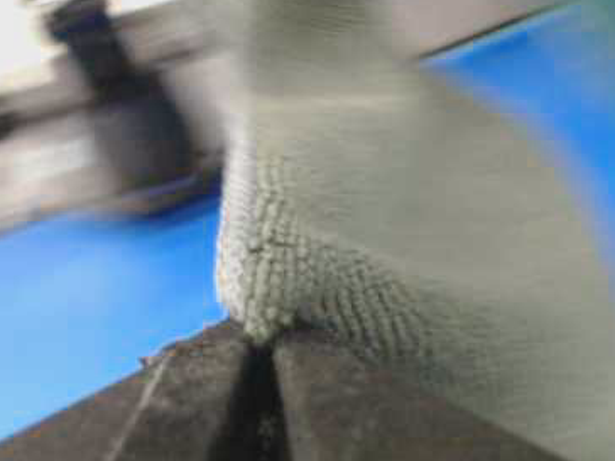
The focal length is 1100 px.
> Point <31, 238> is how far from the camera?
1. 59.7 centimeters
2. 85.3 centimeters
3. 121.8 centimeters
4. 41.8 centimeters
2. 85.3 centimeters
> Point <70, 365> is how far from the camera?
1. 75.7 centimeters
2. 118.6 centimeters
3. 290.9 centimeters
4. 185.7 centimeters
1. 75.7 centimeters
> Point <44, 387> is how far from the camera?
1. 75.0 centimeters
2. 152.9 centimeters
1. 75.0 centimeters
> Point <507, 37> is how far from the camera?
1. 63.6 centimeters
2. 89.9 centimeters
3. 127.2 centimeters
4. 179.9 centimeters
2. 89.9 centimeters
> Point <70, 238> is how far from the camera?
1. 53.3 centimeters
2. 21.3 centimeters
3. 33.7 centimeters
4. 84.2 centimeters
4. 84.2 centimeters
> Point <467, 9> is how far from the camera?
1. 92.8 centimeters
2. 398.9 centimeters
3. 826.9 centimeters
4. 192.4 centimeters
1. 92.8 centimeters
